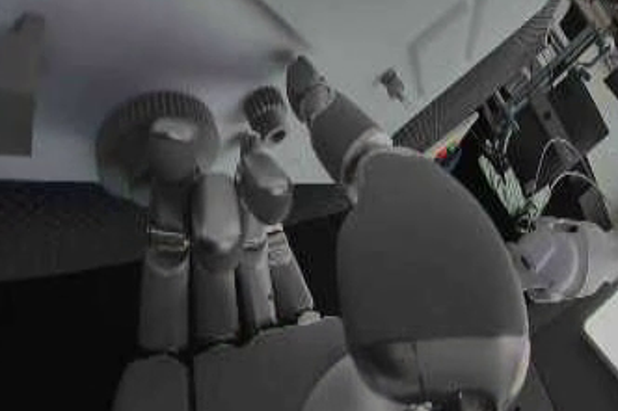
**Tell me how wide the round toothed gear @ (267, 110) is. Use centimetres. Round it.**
2 cm.

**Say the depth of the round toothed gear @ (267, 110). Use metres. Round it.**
0.12 m.

